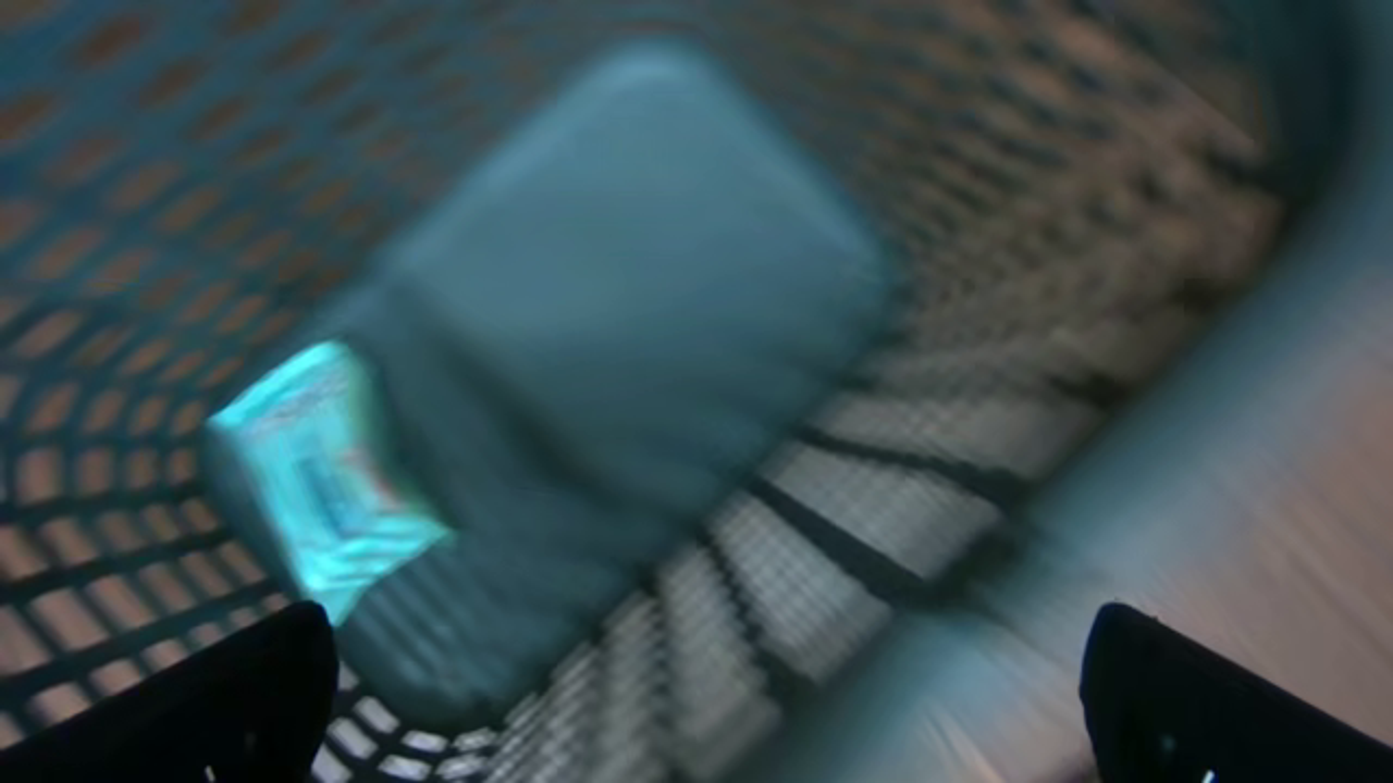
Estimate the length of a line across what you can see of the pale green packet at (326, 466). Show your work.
Real size ≈ 12.4 cm
Edges: (275, 368), (384, 576)
Apparent size = √((384 − 275)² + (576 − 368)²) = 235 px
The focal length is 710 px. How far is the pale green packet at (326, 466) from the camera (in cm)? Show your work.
Depth = focal length × real size ÷ apparent size = 710 × 12.4 ÷ 235 = 37.5 cm
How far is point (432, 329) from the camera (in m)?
0.390
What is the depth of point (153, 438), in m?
0.341
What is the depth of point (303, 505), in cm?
36.0
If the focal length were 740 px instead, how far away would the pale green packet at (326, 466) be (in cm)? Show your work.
Depth = focal length × real size ÷ apparent size = 740 × 12.4 ÷ 235 = 39.0 cm
